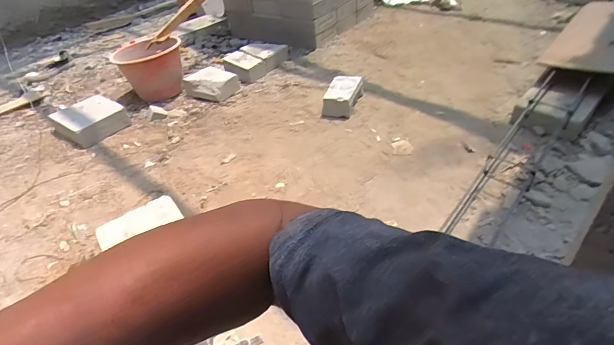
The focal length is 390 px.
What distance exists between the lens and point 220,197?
3.609 ft

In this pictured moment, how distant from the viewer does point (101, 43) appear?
6.927 feet

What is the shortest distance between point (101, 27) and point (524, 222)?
242.1cm

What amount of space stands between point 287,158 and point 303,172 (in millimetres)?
93

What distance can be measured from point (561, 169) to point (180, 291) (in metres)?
1.177

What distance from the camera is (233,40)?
77.79 inches

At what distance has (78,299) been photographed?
0.552 ft

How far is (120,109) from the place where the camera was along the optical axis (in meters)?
1.400

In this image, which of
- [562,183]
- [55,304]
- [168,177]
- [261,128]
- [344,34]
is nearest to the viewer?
[55,304]

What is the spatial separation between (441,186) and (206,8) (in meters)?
1.794

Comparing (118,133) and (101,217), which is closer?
(101,217)

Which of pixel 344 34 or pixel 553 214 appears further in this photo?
pixel 344 34

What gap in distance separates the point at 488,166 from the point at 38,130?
5.095 ft

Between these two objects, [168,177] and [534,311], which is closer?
[534,311]

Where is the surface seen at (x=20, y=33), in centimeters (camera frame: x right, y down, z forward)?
(-156.5, -76.4, 210.8)

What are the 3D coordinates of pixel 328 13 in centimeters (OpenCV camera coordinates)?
(9.9, -73.4, 177.3)

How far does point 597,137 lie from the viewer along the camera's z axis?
1.138 metres

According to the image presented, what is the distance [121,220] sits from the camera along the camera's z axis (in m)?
0.955

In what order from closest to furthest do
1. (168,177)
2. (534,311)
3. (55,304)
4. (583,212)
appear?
(534,311) → (55,304) → (583,212) → (168,177)

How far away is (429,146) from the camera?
1.268 metres

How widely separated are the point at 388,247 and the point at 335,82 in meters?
1.292

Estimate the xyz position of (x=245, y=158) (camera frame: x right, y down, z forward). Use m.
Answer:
(-0.198, -0.046, 1.249)

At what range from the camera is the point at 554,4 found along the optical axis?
85.40 inches
